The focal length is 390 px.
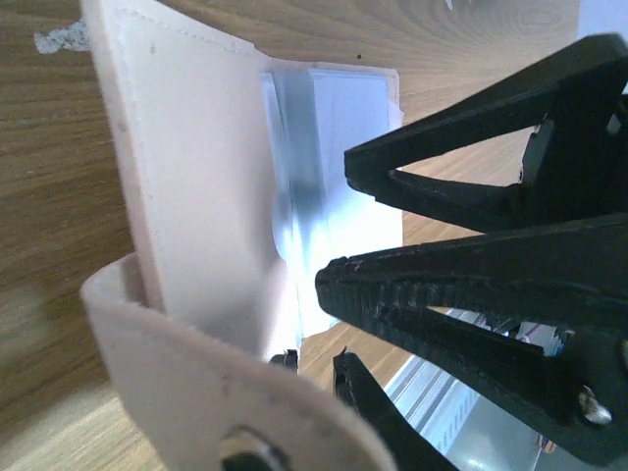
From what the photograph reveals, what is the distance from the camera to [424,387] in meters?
0.272

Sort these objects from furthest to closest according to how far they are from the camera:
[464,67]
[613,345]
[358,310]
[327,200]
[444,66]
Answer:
[464,67] → [444,66] → [327,200] → [358,310] → [613,345]

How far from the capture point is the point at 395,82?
0.620 ft

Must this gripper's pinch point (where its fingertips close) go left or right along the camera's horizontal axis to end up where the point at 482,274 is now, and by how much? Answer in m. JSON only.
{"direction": "right", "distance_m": 0.031}

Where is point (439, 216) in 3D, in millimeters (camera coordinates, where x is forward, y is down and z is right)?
(136, -8, 45)

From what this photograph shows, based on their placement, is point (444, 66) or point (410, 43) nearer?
point (410, 43)

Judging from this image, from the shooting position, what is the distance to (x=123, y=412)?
0.107 m

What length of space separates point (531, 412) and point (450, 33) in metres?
0.215

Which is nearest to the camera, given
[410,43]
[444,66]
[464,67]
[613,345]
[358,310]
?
[613,345]

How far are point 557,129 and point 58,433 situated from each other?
0.155 metres

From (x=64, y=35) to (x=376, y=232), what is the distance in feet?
0.424

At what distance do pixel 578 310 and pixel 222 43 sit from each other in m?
0.110

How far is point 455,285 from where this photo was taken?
0.243 ft

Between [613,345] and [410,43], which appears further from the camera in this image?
[410,43]

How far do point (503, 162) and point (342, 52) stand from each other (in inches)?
9.52

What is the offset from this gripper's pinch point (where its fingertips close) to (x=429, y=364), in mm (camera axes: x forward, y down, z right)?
(178, 55, 82)

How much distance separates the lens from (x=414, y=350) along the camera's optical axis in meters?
0.097

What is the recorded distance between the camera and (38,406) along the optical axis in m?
0.091

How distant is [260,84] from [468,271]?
0.090 metres

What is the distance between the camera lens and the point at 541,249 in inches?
2.71

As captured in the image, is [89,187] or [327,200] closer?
[89,187]

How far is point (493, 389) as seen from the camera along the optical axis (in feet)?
0.303

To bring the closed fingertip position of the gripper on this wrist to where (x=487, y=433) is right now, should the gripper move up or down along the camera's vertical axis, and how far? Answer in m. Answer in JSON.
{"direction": "down", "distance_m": 0.178}

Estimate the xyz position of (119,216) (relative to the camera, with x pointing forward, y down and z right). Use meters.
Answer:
(0.100, -0.006, -0.050)

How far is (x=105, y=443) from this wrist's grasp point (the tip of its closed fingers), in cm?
6.2

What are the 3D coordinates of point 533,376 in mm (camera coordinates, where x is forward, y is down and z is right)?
(94, 34, 54)

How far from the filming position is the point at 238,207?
0.107m
